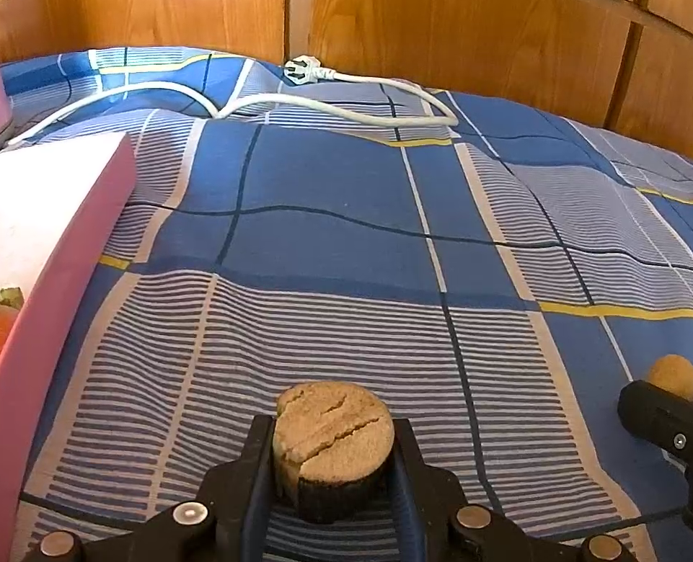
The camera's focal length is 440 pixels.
The real-world distance between the point at (497,121) and the point at (146,362) is approximately 0.345 meters.
The picture puts the point at (497,121) at a depth of 0.360 meters.
Between the point at (309,386) and the point at (146,362), the object deeper in the scene is the point at (146,362).
Straight-line distance, the point at (309,34) to the point at (309,386): 0.403 meters.
The range from the camera to the point at (580,276) is 0.205 meters.
The real-world distance between the point at (172,102) and the point at (580,276) is approximately 0.333 meters.
